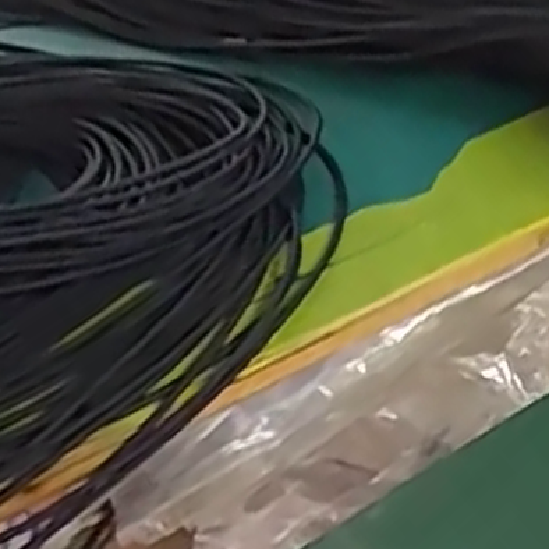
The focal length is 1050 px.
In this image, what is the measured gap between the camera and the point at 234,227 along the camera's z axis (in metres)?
0.55

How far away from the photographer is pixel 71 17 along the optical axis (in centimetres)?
77.4

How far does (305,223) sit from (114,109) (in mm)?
154

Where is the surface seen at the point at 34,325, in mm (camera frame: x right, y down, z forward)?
(-113, 24, 522)

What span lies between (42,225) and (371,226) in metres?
0.17

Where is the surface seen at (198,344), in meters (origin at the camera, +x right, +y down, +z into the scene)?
(-0.035, 0.033, 0.509)

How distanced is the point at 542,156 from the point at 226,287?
0.20 metres

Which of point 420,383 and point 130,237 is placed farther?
point 420,383

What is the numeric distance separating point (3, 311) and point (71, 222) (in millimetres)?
53

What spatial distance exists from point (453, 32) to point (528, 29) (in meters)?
0.05

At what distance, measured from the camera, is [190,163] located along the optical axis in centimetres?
55.6

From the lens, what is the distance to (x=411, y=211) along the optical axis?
1.855ft

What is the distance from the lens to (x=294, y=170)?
1.892ft

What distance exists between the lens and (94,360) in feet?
1.67

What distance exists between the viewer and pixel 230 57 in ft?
2.25

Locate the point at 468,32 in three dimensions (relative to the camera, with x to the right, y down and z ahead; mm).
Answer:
(113, -141, 600)

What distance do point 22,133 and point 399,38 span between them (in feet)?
0.75

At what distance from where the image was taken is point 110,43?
29.18 inches

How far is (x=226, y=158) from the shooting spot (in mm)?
562
